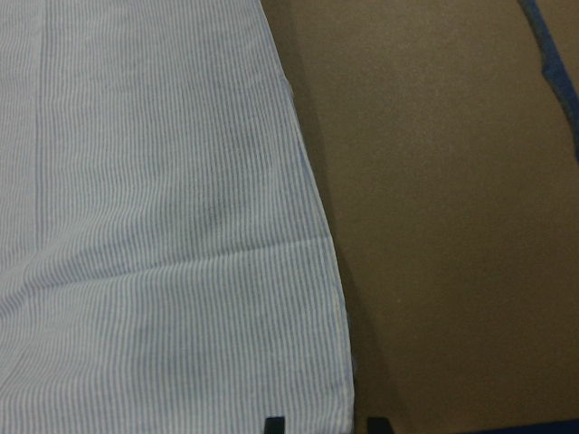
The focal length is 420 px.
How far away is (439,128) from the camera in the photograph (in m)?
0.189

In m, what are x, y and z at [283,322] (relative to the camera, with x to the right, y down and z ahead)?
(-0.003, 0.046, 0.180)

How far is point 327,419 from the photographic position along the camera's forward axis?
0.537 ft

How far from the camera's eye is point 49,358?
198 millimetres

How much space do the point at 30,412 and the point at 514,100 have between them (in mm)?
254

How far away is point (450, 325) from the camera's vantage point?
0.165 metres

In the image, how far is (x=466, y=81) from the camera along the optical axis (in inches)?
7.57

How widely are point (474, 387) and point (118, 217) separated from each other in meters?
0.180

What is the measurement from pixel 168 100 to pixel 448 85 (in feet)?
0.478

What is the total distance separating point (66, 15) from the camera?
10.70 inches

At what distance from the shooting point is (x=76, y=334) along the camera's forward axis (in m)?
0.199

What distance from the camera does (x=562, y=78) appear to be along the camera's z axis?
18.2 centimetres

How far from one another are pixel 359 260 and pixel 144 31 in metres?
0.189

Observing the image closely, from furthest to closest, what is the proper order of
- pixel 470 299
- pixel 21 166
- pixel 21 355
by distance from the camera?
pixel 21 166 > pixel 21 355 > pixel 470 299

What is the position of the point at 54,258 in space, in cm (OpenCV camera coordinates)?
(-12.2, 2.2, 21.7)

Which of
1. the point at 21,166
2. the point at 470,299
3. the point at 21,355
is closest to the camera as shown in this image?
the point at 470,299

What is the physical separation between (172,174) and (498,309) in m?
0.162

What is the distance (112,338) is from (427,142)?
17.0cm

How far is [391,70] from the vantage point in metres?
0.204

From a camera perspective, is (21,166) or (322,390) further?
(21,166)

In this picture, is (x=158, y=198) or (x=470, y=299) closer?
(x=470, y=299)

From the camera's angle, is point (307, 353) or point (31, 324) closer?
point (307, 353)

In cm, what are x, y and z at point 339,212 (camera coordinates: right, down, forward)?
(2.2, -0.1, 19.0)
